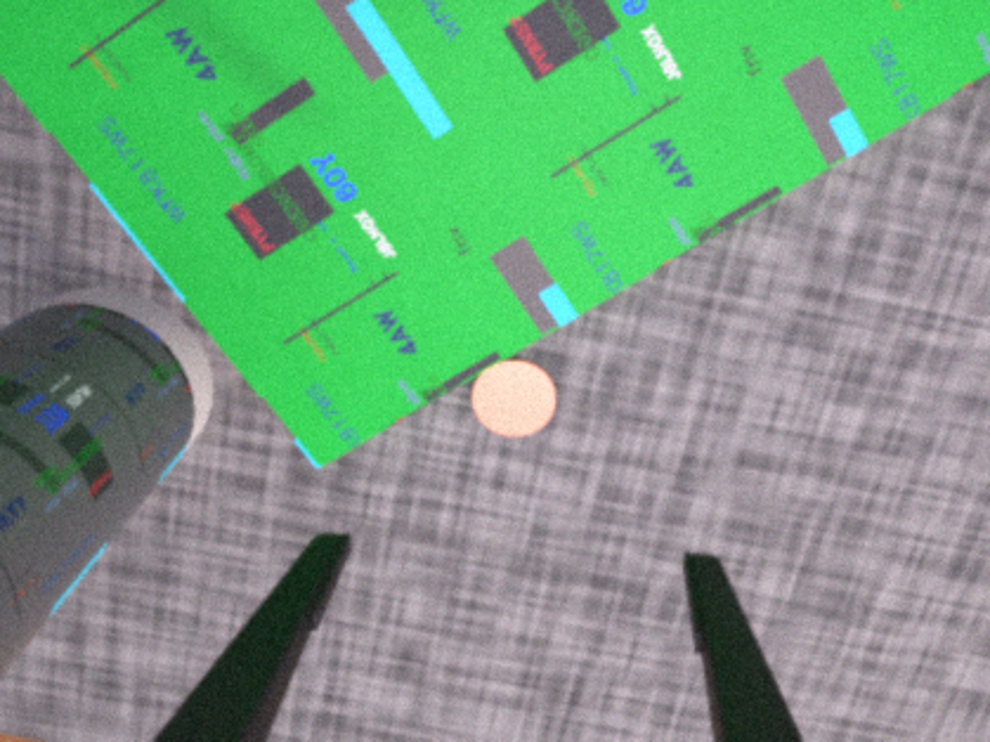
> what in-plane offset gets the end effector aligned with the book in the wrist cam view
(Unit: meters)
0.02 meters left, 0.08 meters up.
> In the direction the fingers point, how far is the book ahead of the jaws? (Unit: meters)
0.09 meters.
> What lateral offset separates the coin at (513,398) from the gripper's fingertips? (Unit: meters)
0.01 meters left.
> Should the TCP slide left or right to align with the spot at pixel (816,447)?
Right.
> Along the gripper's pointing direction, would the coin at (513,398) lie beyond a 0.04 meters advance?
Yes.
> What distance is the spot at pixel (816,447) from the camera at? (Unit: meters)
0.28 meters.
